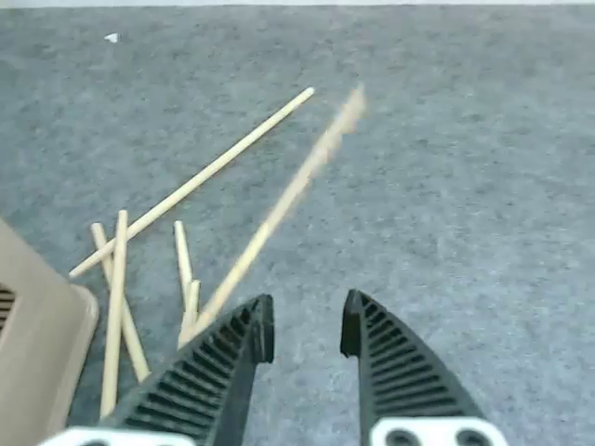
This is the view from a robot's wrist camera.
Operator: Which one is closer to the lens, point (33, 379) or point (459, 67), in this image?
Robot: Point (33, 379), it seems.
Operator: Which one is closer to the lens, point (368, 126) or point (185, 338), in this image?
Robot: Point (185, 338), it seems.
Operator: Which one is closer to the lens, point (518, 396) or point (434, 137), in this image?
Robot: Point (518, 396), it seems.
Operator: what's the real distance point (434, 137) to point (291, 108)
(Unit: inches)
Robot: Straight line: 3.8 inches.
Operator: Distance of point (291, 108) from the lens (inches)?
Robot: 11.1 inches.
